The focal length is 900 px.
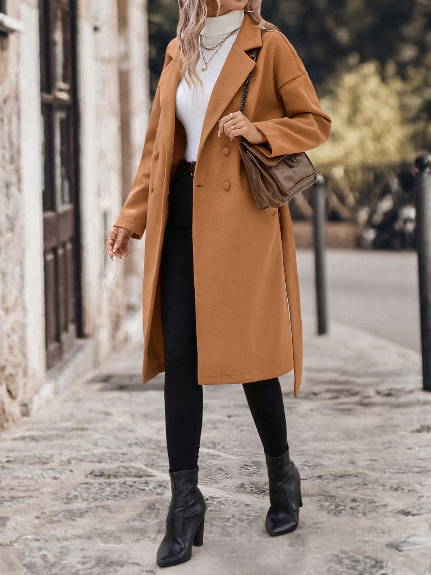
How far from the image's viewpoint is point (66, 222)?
18.9 feet

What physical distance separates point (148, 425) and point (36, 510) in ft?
4.19

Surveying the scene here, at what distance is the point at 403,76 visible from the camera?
27453 mm

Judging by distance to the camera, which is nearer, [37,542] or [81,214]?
[37,542]

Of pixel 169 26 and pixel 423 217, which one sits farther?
pixel 169 26

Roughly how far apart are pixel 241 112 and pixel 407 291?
7813mm

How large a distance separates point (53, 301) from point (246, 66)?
3040 millimetres

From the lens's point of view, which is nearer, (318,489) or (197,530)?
(197,530)

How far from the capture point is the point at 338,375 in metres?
5.62

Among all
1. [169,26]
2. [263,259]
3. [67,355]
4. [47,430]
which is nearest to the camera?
[263,259]

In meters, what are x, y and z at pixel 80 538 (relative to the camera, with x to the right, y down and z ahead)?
(-0.43, 0.80, 2.90)

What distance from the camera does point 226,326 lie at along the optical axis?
8.97 ft

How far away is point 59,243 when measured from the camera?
558 cm

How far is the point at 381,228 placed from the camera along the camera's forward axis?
54.2 ft

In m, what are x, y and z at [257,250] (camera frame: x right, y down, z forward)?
(0.13, -0.11, 2.76)

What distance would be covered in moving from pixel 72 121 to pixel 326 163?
15856 mm

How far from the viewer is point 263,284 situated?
9.14ft

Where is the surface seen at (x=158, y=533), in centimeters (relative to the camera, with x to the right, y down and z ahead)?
(-18, 80, 295)

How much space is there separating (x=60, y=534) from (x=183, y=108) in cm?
142

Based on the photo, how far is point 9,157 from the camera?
4.36 meters

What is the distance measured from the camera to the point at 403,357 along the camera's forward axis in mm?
6262

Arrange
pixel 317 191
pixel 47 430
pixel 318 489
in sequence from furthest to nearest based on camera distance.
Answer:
pixel 317 191 → pixel 47 430 → pixel 318 489

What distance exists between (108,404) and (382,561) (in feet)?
8.33
